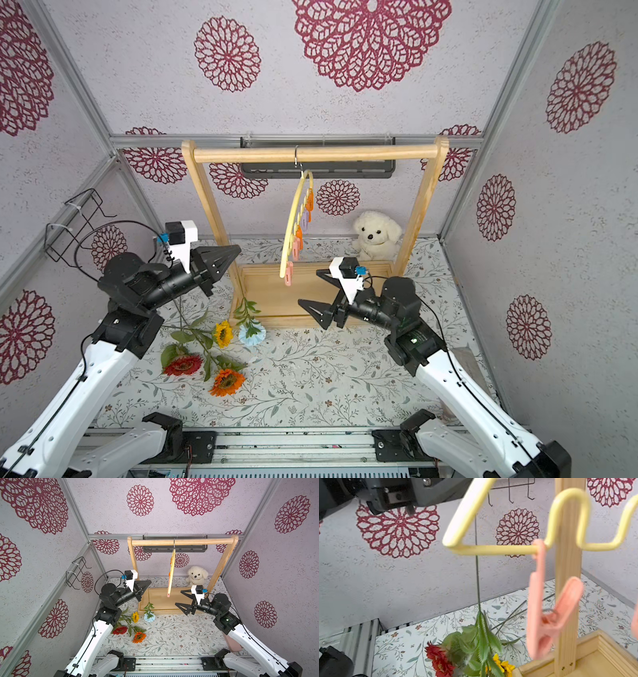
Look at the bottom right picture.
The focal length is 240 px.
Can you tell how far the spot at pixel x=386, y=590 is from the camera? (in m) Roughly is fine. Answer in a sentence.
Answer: The spot at pixel x=386, y=590 appears at a camera distance of 0.78 metres.
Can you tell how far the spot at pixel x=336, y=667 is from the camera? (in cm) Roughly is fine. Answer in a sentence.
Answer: From the lens, the spot at pixel x=336, y=667 is about 48 centimetres away.
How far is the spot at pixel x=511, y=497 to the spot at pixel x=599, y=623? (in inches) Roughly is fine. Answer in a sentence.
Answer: Between the spot at pixel x=511, y=497 and the spot at pixel x=599, y=623, the distance is 18 inches.
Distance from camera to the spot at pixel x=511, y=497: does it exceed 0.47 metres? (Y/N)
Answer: Y
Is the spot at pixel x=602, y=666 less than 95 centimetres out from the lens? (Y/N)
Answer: Y
